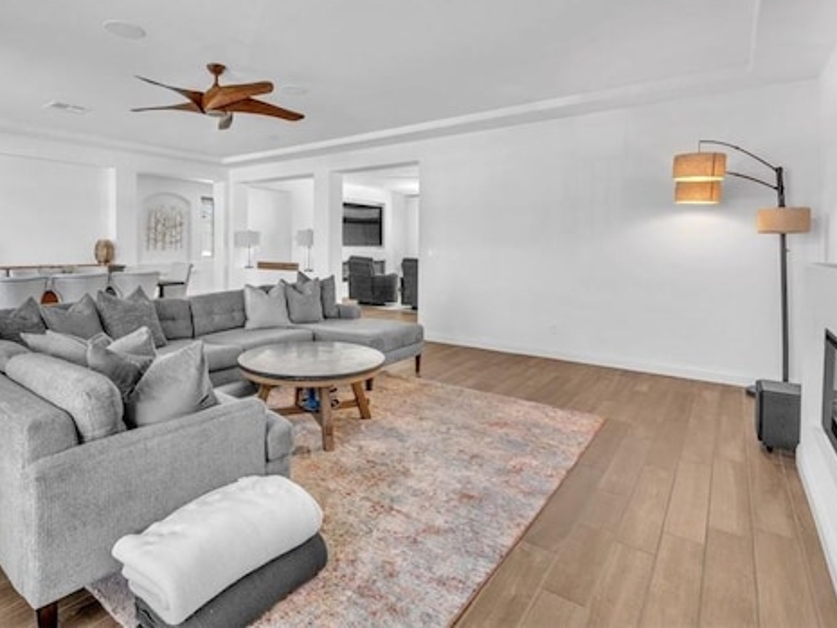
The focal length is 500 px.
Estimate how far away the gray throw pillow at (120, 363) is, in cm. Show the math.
Edge pixels: (127, 334), (127, 399)
Physical size ≈ 26.5 cm
Size in the image = 399 - 334 = 65 px
Depth = focal length · physical size / size in the image = 500 · 26.5 / 65 = 203.8 cm
